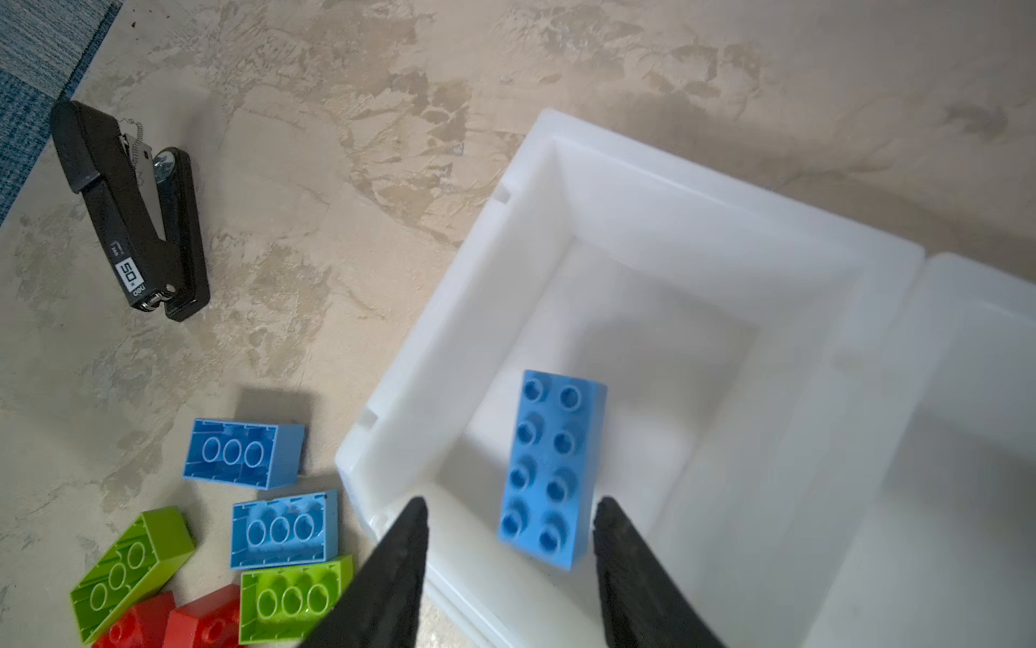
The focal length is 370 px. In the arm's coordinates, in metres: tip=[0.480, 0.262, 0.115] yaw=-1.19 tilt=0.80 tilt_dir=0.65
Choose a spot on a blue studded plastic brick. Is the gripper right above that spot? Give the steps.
Blue studded plastic brick: at (552, 473)
Going straight down, the gripper lands at: (539, 501)
Offset right in the picture ≈ 0.006 m
Offset up in the picture ≈ 0.009 m
Picture right, in the arm's axes = (cos(yaw), sin(yaw)) = (cos(-1.19), sin(-1.19)) = (0.372, -0.928)
Picture up, in the arm's axes = (-sin(yaw), cos(yaw)) = (0.928, 0.372)
Move = offset right × picture right + offset up × picture up = 0.006 × (0.372, -0.928) + 0.009 × (0.928, 0.372) = (0.011, -0.002) m
New position = tip + move = (0.480, 0.262) + (0.011, -0.002) = (0.491, 0.260) m
Length of the move = √(0.011² + (-0.002)²) = 0.011 m
Lined up (within 0.02 m)? 0.011 < 0.02, so yes
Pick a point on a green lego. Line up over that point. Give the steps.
Green lego: at (152, 549)
Going straight down, the gripper lands at: (539, 501)
Offset right in the picture ≈ -0.234 m
Offset up in the picture ≈ -0.036 m
Picture right, in the arm's axes = (cos(yaw), sin(yaw)) = (cos(-1.19), sin(-1.19)) = (0.372, -0.928)
Picture up, in the arm's axes = (-sin(yaw), cos(yaw)) = (0.928, 0.372)
Move = offset right × picture right + offset up × picture up = -0.234 × (0.372, -0.928) + (-0.036) × (0.928, 0.372) = (-0.120, 0.204) m
New position = tip + move = (0.480, 0.262) + (-0.120, 0.204) = (0.360, 0.466) m
Length of the move = √((-0.120)² + 0.204²) = 0.237 m
Already lined up (within 0.02 m)? 0.237 ≥ 0.02, so no
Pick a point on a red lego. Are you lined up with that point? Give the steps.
Red lego: at (203, 624)
Going straight down, the gripper lands at: (539, 501)
Offset right in the picture ≈ -0.178 m
Offset up in the picture ≈ -0.061 m
Picture right, in the arm's axes = (cos(yaw), sin(yaw)) = (cos(-1.19), sin(-1.19)) = (0.372, -0.928)
Picture up, in the arm's axes = (-sin(yaw), cos(yaw)) = (0.928, 0.372)
Move = offset right × picture right + offset up × picture up = -0.178 × (0.372, -0.928) + (-0.061) × (0.928, 0.372) = (-0.123, 0.142) m
New position = tip + move = (0.480, 0.262) + (-0.123, 0.142) = (0.357, 0.404) m
Length of the move = √((-0.123)² + 0.142²) = 0.188 m
Lined up (within 0.02 m)? 0.188 ≥ 0.02, so no
